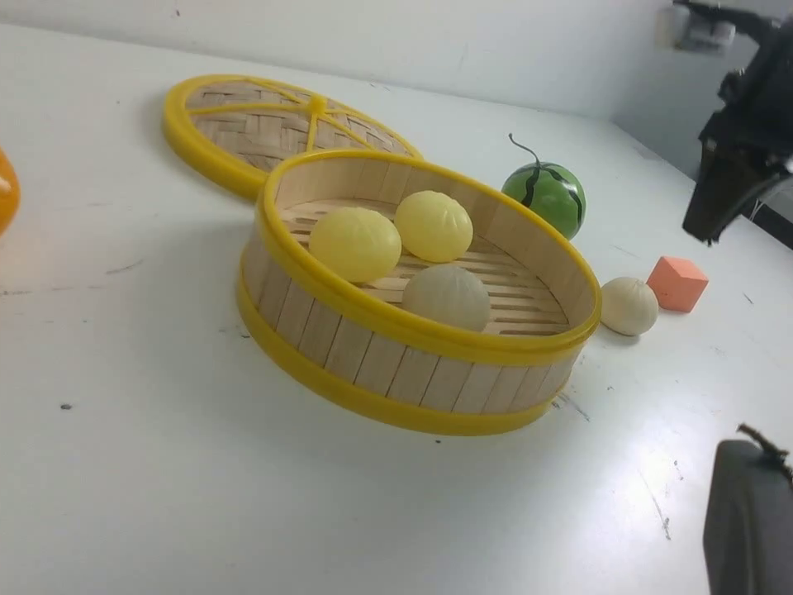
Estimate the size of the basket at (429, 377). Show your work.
Actual span ≈ 19.8 cm
Opposite edges: (253, 230), (574, 361)
Span in the image = √((574 − 253)² + (361 − 230)²) = 347 px
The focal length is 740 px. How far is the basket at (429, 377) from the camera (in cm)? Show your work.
Distance = focal length × actual span / span in the image = 740 × 19.8 / 347 = 42.2 cm
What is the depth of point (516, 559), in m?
0.364
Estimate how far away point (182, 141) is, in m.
0.545
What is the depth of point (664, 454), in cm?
48.6
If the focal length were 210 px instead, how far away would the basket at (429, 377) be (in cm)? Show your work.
Distance = focal length × actual span / span in the image = 210 × 19.8 / 347 = 12.0 cm
